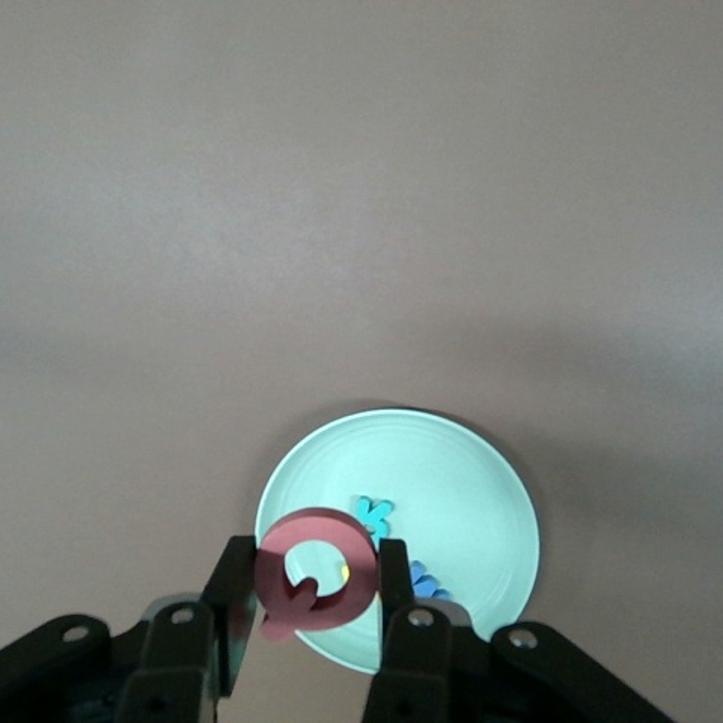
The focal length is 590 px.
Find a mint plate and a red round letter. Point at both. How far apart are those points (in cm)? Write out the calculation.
Mint plate: at (484, 499), depth ≈ 41.7 cm
Red round letter: at (315, 523), depth ≈ 15.1 cm
Gap in the image plane ≈ 11.7 cm
Depth gap = 41.7 − 15.1 = 26.6 cm
Total distance = √(gap in the image plane² + depth gap²) = √(11.7² + 26.6²) = 29.1 cm
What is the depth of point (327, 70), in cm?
39.6
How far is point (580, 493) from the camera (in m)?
0.417
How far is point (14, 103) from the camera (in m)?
0.422
